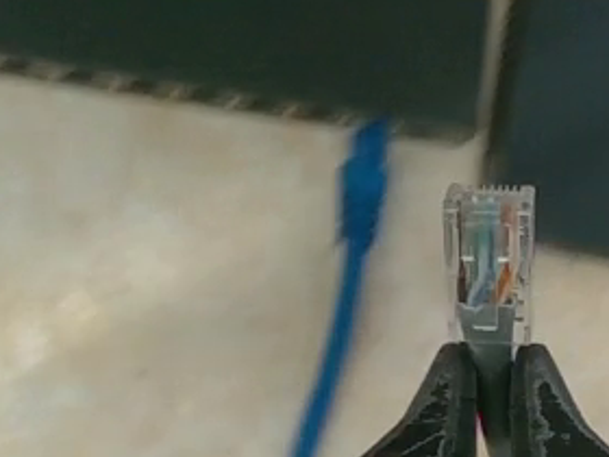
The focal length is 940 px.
Operator: Can you tell how far the spot at pixel [268, 266] is from the camera (inches)? Return JSON.
Robot: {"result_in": 10.6}
Operator: The spot at pixel [277, 133]: more than 5in from the lens or not? Return JSON.
Robot: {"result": true}
Operator: Distance of the spot at pixel [307, 210] from the lens (inches)? Return JSON.
Robot: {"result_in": 10.7}
Operator: Depth estimate for the spot at pixel [18, 192], please. Report lengths in inches. Return JSON.
Robot: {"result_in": 10.4}
Operator: Please give distance of the spot at pixel [307, 210] from the spot at pixel [277, 133]. Report lengths in inches. Return JSON.
Robot: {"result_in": 0.9}
Operator: What's the distance from my viewpoint to the spot at pixel [336, 277] (inches)? Return JSON.
Robot: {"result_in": 10.6}
